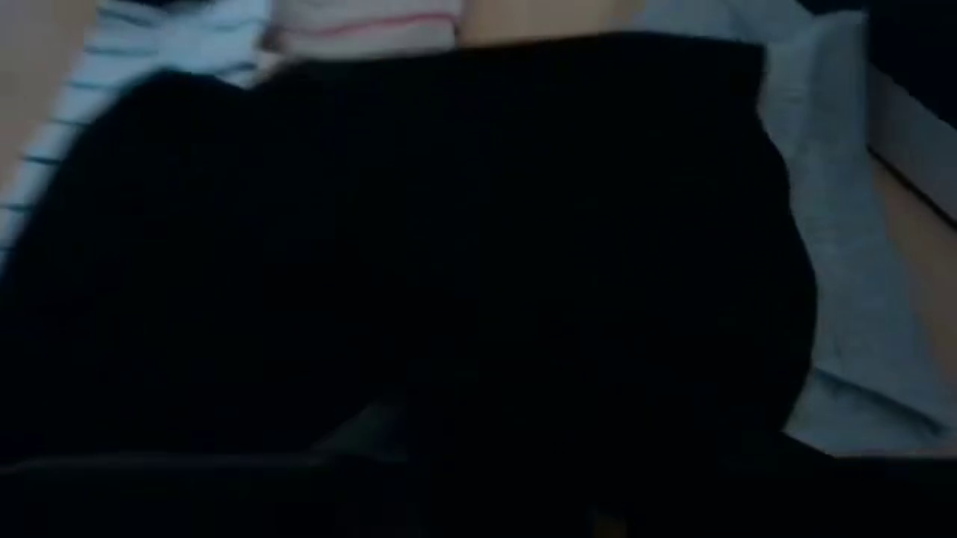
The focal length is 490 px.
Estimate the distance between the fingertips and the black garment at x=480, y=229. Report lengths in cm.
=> 3.0 centimetres.
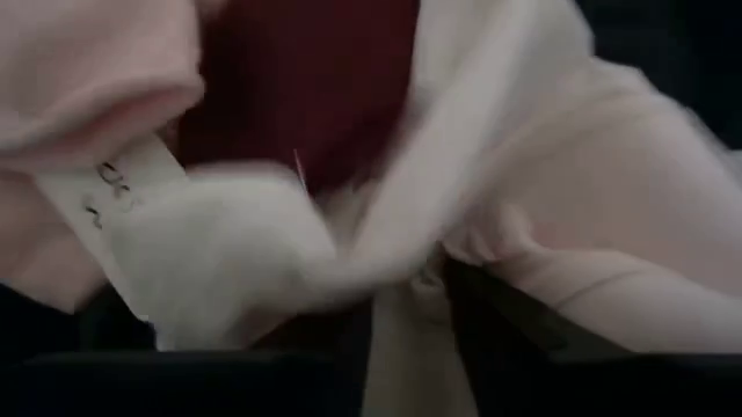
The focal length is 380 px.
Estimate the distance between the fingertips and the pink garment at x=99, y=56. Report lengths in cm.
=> 9.6 centimetres.
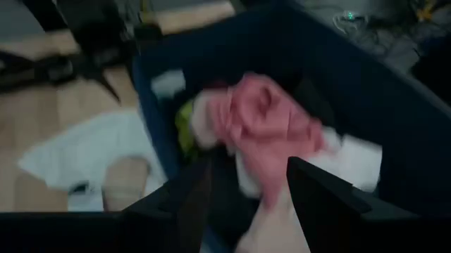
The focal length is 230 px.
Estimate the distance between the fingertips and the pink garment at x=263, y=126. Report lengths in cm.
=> 19.2 centimetres.
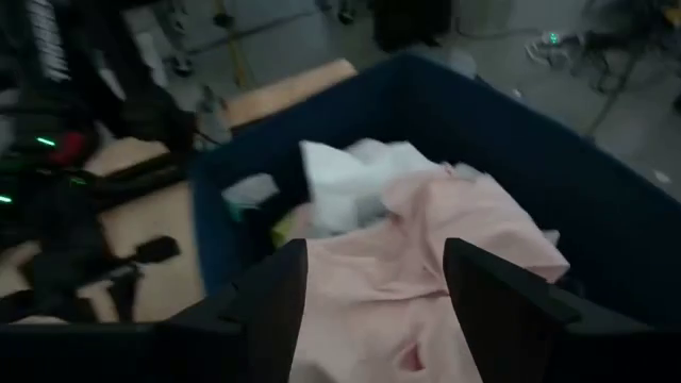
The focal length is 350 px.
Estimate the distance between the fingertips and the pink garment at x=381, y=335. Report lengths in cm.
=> 14.7 centimetres.
